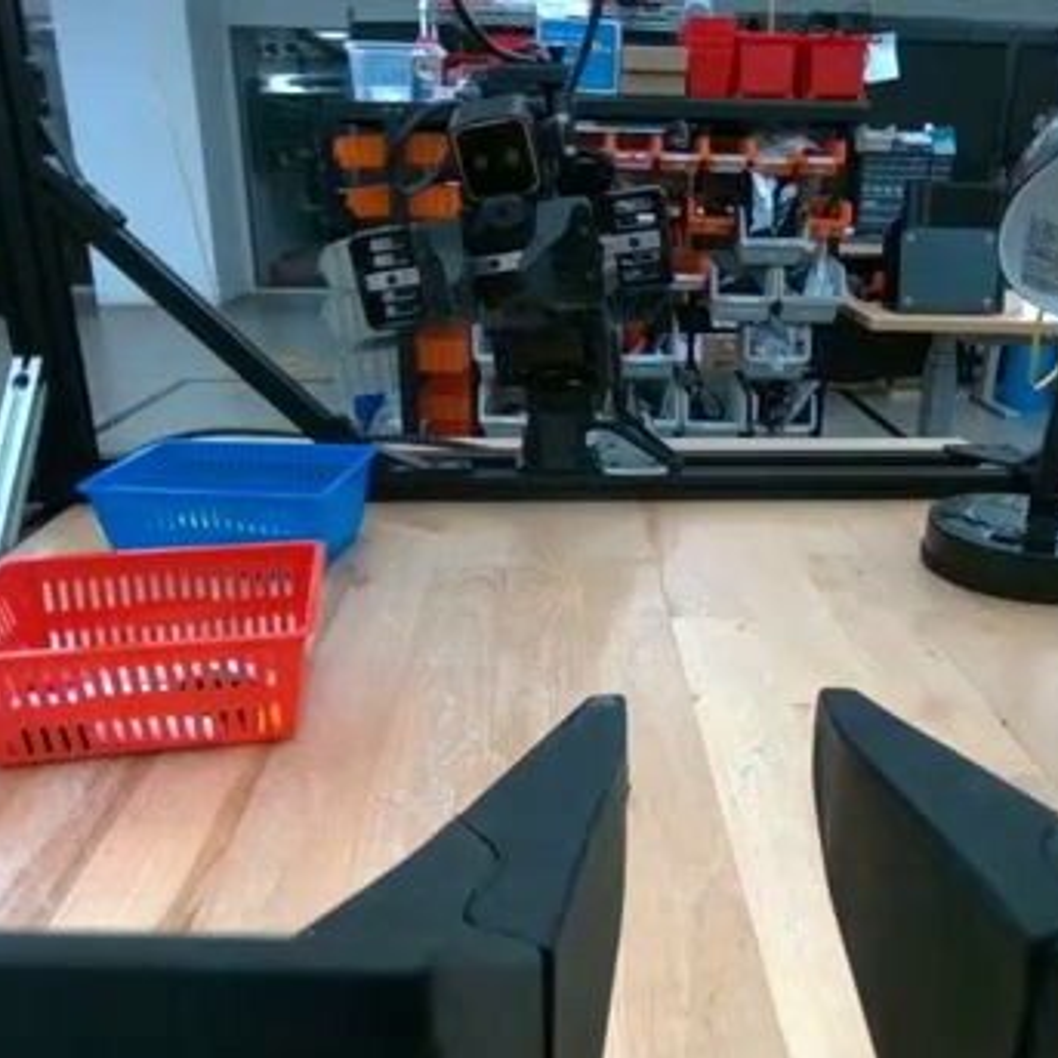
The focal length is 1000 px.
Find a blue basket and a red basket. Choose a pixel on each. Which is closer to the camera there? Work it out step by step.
Blue basket: at (140, 495), depth ≈ 58.0 cm
Red basket: at (112, 652), depth ≈ 39.2 cm
Compare the depths: 39.2 < 58.0
Closer: red basket
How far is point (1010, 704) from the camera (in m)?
0.476
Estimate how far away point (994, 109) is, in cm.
442.1
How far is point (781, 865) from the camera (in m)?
0.365
